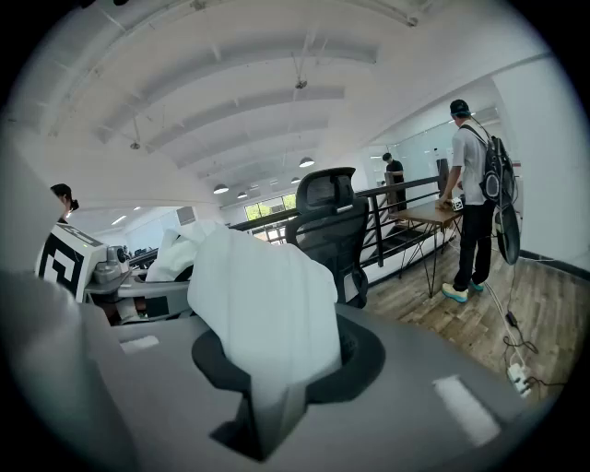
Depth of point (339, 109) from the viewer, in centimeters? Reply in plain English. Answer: The range from the camera to point (339, 109) is 318.9 centimeters.
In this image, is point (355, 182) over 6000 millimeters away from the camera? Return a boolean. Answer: False
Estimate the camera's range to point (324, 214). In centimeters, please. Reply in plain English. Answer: The z-distance from the camera to point (324, 214) is 56.7 centimeters.
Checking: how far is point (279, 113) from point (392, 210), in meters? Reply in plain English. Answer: Going straight from point (279, 113) to point (392, 210) covers 3.932 meters.
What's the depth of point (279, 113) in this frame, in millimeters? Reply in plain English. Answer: Measured from the camera, point (279, 113) is 3164 millimeters away.
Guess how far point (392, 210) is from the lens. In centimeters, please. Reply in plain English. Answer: The range from the camera to point (392, 210) is 298.4 centimeters.
